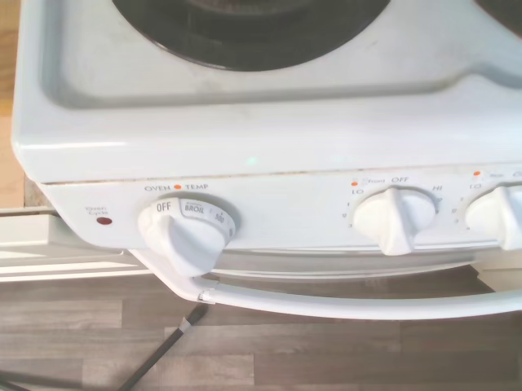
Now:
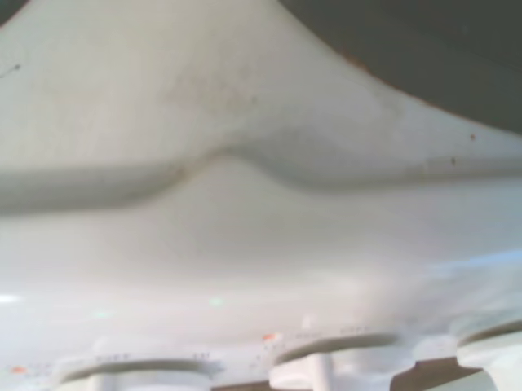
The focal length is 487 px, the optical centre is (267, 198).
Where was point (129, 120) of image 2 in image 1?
[421, 63]
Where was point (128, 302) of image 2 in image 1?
[429, 133]
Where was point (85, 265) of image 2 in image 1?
[414, 116]
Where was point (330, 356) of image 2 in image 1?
[508, 188]
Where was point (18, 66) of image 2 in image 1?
[375, 42]
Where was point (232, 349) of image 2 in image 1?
[455, 182]
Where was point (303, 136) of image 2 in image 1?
[500, 69]
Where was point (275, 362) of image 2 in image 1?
[470, 204]
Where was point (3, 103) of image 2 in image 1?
[369, 56]
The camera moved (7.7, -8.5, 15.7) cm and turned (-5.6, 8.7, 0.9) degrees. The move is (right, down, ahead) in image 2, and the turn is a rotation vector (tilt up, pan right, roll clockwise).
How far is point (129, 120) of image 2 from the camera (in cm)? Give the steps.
Same point in image 1: (421, 63)
Lens distortion: small
Corrected for the turn = (421, 63) rotated by (5.6, -8.7, -0.9) degrees = (344, 14)
Parallax in x = 344 − 129 = 215 px
Pixels from centre = 344 − 267 = 77 px
Depth = (focal length × move right − pixels from centre × move ahead) ÷ parallax = (487 × 7.7 − 77 × 15.7) ÷ 215 = (3749.9 − 1208.9) ÷ 215 = 2541 ÷ 215 = 11.8 cm
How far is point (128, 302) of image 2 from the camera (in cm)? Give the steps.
Same point in image 1: (429, 133)
Lens distortion: small
Corrected for the turn = (429, 133) rotated by (5.6, -8.7, -0.9) degrees = (351, 85)
Parallax in x = 351 − 128 = 223 px
Pixels from centre = 351 − 267 = 84 px
Depth = (focal length × move right − pixels from centre × move ahead) ÷ parallax = (487 × 7.7 − 84 × 15.7) ÷ 223 = (3749.9 − 1318.8) ÷ 223 = 2431.1 ÷ 223 = 10.9 cm
